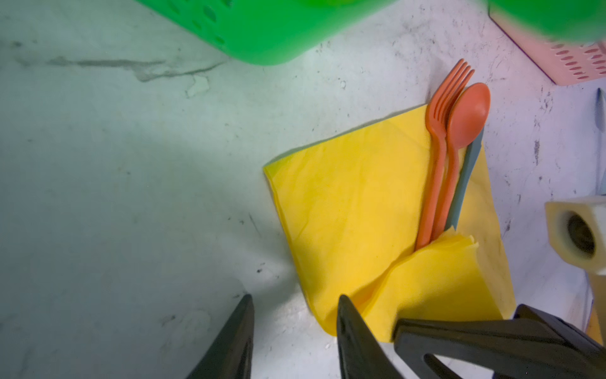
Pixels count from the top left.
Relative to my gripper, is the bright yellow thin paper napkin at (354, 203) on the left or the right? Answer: Pretty sure it's right.
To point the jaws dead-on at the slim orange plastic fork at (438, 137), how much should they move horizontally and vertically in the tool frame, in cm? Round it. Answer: It's 10 centimetres right and 5 centimetres up.
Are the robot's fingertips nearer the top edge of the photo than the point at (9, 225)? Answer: No.
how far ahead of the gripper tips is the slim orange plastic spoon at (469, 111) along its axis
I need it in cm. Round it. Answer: 10 centimetres more.
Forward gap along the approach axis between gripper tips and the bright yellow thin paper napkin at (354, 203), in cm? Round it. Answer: Around 4 centimetres forward.
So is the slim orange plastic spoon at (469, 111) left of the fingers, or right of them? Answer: Right, I think.
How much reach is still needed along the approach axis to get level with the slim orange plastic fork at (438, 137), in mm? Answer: 86 millimetres.
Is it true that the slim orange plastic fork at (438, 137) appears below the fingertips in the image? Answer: No.
